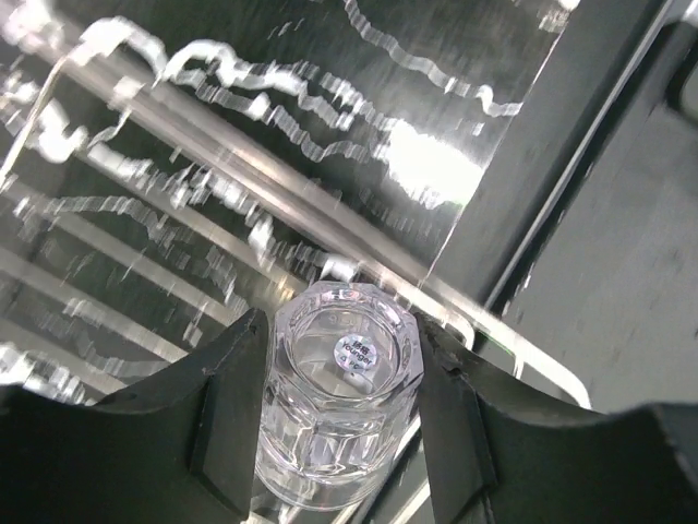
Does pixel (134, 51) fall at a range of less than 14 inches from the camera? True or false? True.
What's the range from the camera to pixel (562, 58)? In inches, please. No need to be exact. 7 inches.
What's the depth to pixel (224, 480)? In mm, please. 90 millimetres.
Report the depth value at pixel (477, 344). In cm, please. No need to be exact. 21 centimetres.
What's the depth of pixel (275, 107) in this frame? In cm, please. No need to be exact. 18 centimetres.
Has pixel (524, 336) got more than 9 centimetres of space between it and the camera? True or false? True.
